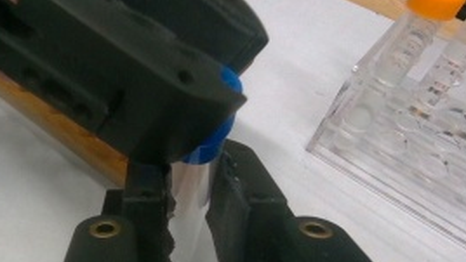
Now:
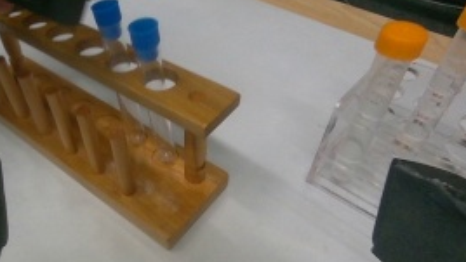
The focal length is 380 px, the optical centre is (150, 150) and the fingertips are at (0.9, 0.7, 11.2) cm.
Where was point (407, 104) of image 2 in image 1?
[416, 74]
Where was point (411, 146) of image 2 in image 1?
[427, 113]
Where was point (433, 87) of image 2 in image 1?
[448, 55]
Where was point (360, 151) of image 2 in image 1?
[369, 119]
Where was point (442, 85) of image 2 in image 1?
[458, 54]
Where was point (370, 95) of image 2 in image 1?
[388, 59]
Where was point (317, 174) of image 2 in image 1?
[318, 142]
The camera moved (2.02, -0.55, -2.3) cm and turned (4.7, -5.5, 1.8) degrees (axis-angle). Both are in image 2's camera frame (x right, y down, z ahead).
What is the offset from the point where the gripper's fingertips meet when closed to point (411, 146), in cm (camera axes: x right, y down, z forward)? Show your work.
In image 1: (427, 113)
Lens distortion: small
Corrected for the turn = (427, 113) rotated by (-4.7, 5.5, -1.8) degrees = (484, 133)
Shift in x = 484 − 411 = 73 px
Pixels from centre = 484 − 150 = 334 px
Depth = (focal length × move right − pixels from centre × move ahead) ÷ shift = (380 × 2.02 − 334 × (-2.3)) ÷ 73 = (767.6 − (-768.2)) ÷ 73 = 1535.8 ÷ 73 = 21.0 cm
Right of the camera = (x − centre x) × depth ÷ focal length = (411 − 150) × 21.0 ÷ 380 = 14.4 cm
Down from the camera = (y − centre y) × depth ÷ focal length = (146 − 150) × 21.0 ÷ 380 = -0.2 cm
From the fingertips = (right, down, depth) − fingertips = (14.4, -0.2, 21.0) − (0.9, 0.7, 11.2) = (13.5, -0.9, 9.8) cm
Would the fingertips close on that exact spot? no
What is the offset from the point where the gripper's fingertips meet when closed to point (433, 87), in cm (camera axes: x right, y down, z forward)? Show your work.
In image 1: (448, 55)
Lens distortion: small
Corrected for the turn = (448, 55) rotated by (-4.7, 5.5, -1.8) degrees = (502, 71)
Shift in x = 502 − 433 = 69 px
Pixels from centre = 502 − 150 = 352 px
Depth = (focal length × move right − pixels from centre × move ahead) ÷ shift = (380 × 2.02 − 352 × (-2.3)) ÷ 69 = (767.6 − (-809.6)) ÷ 69 = 1577.2 ÷ 69 = 22.9 cm
Right of the camera ≈ 17.3 cm
Down from the camera ≈ -3.8 cm
From the fingertips = (right, down, depth) − fingertips = (17.3, -3.8, 22.9) − (0.9, 0.7, 11.2) = (16.4, -4.5, 11.7) cm
Would the fingertips close on that exact spot? no
